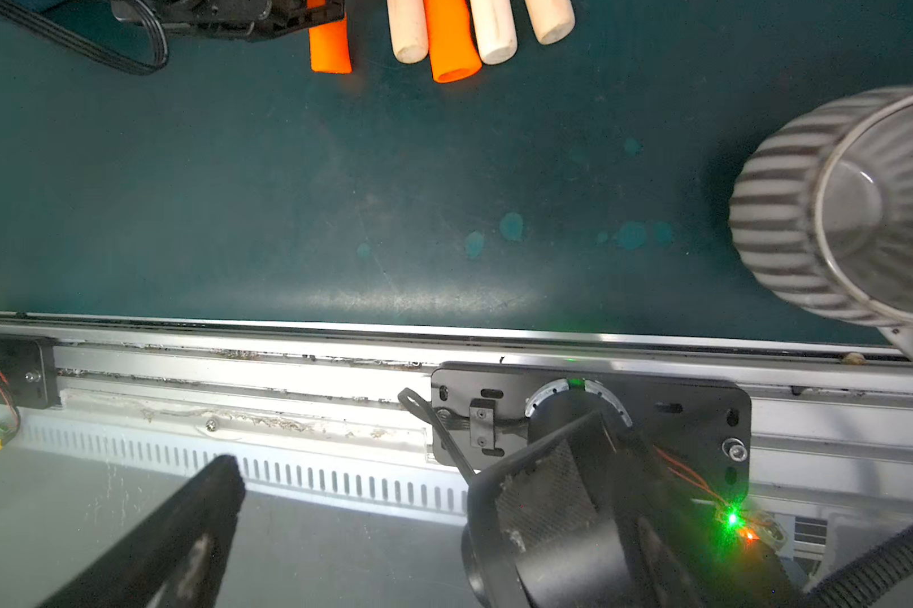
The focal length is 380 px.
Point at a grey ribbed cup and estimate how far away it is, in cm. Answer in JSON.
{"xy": [806, 224], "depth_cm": 16.7}
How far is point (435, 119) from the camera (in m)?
0.266
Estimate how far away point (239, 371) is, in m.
0.327
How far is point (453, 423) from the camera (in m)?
0.272
